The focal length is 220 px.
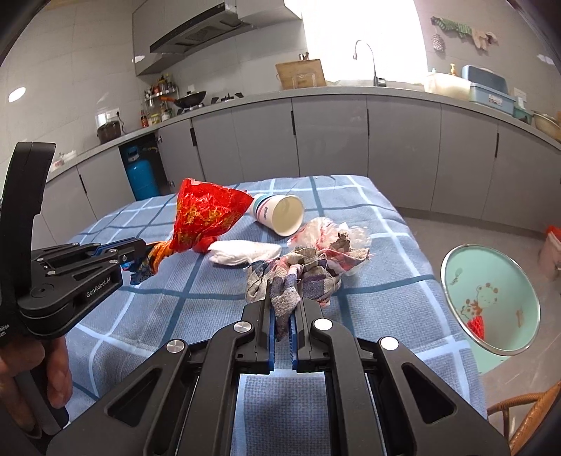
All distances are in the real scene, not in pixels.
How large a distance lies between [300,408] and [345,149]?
4.019 ft

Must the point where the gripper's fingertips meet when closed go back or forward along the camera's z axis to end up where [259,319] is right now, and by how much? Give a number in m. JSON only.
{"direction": "back", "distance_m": 0.045}

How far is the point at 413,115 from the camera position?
0.851 metres

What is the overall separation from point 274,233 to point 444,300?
0.287 metres

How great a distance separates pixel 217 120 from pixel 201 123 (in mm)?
158

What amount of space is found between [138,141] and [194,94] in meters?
0.668

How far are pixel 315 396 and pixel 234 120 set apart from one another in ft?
4.845

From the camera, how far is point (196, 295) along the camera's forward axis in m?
0.275

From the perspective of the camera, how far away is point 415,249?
28.3 centimetres

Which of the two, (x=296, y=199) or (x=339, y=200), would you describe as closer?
(x=296, y=199)

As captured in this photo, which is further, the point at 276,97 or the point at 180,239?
the point at 276,97

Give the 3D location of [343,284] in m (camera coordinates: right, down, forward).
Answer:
(0.084, 0.069, 0.261)

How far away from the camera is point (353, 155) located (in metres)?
1.135

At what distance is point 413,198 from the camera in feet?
3.630

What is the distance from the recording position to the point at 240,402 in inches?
5.72

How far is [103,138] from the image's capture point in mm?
1273

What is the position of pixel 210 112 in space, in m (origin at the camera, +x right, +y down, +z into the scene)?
(-0.476, -0.835, 1.316)

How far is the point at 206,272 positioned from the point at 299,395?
0.225 meters

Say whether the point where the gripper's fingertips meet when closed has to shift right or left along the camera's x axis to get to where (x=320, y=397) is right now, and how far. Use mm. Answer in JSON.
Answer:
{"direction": "right", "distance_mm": 35}

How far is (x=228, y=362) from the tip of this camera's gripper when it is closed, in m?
0.074

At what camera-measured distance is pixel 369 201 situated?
0.426 meters

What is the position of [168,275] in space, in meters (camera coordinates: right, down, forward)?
(-0.177, 0.073, 0.314)

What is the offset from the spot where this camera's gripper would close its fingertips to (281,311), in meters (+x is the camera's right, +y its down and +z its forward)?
(0.001, 0.000, -0.038)

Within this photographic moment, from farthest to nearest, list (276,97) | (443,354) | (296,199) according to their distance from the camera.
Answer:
1. (276,97)
2. (296,199)
3. (443,354)

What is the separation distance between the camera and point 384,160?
106.8 cm

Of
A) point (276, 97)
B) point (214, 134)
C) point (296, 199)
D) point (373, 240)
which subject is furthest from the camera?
point (214, 134)
